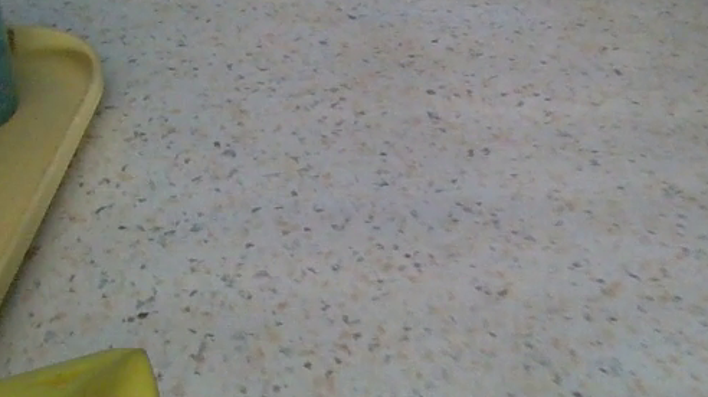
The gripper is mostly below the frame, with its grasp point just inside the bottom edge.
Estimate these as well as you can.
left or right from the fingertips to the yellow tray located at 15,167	left
